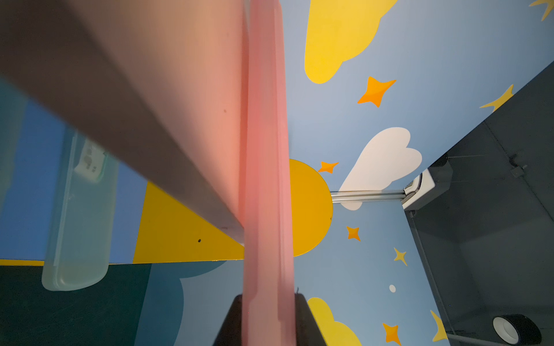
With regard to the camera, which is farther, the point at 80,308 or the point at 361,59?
the point at 80,308

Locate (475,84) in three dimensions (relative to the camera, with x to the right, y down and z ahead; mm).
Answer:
(392, -191, 377)

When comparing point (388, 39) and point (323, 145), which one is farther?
point (323, 145)

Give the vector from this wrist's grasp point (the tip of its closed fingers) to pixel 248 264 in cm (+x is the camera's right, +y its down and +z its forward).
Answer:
(-0.9, -2.5, -2.6)

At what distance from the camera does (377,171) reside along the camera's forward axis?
0.647m

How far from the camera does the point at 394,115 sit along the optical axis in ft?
1.442

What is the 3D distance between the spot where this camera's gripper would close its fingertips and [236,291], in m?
0.641

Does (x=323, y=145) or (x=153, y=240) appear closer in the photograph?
(x=153, y=240)

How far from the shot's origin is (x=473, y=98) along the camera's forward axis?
40.4 centimetres

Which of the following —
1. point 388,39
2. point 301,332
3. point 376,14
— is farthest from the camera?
point 388,39

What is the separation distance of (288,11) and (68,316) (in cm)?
64.8

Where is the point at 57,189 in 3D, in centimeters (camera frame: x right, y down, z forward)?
(-27.1, 0.0, 24.2)

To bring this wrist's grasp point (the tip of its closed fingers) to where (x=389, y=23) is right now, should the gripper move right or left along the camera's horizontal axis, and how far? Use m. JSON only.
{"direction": "right", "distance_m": 0.172}

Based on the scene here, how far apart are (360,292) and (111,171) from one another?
73.9 cm

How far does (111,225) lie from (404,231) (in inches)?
34.15

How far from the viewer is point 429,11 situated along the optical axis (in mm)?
276

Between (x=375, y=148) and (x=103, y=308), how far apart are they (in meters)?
0.792

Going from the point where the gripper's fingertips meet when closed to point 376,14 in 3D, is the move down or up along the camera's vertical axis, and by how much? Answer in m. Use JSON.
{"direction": "up", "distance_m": 0.283}

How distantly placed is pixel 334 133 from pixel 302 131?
0.082 meters

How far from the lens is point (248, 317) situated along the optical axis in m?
0.065

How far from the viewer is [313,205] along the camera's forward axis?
1.303 feet

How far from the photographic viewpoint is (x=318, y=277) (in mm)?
673

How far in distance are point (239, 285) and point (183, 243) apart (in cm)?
35.8

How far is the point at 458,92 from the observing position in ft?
1.283

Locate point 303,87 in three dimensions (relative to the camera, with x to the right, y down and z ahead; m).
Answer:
(0.058, -0.182, 0.375)

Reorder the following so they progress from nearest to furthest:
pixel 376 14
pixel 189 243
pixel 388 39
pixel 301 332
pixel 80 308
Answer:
1. pixel 301 332
2. pixel 376 14
3. pixel 388 39
4. pixel 189 243
5. pixel 80 308

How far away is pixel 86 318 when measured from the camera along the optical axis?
421 millimetres
